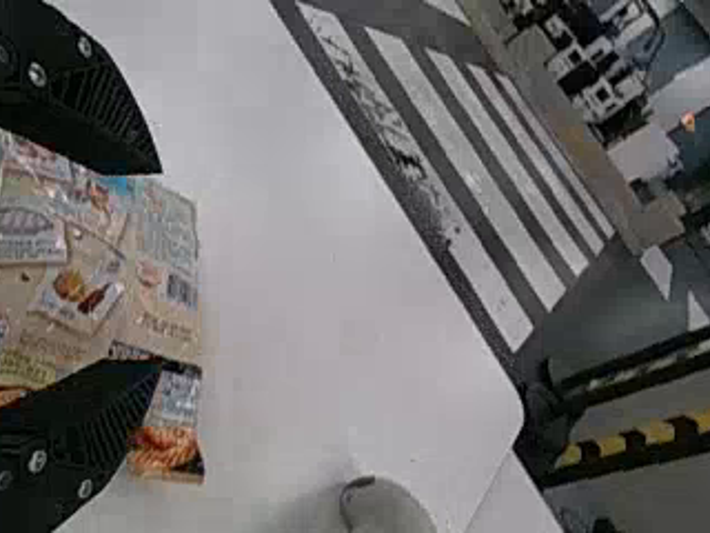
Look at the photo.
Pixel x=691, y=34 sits 11.75 m from the camera.
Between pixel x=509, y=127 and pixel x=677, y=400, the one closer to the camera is pixel x=677, y=400.
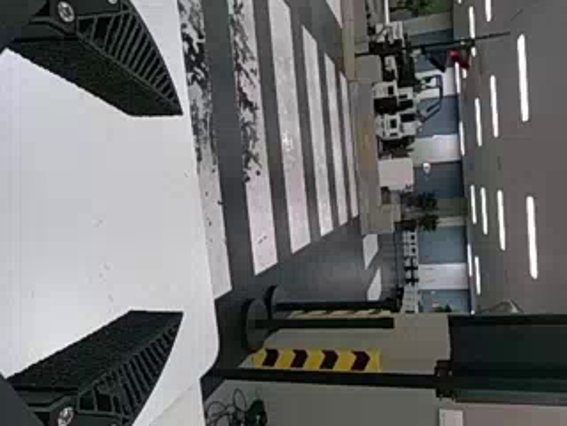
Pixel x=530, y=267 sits 5.70 m from the camera.
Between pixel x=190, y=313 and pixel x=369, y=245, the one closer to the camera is pixel x=190, y=313.
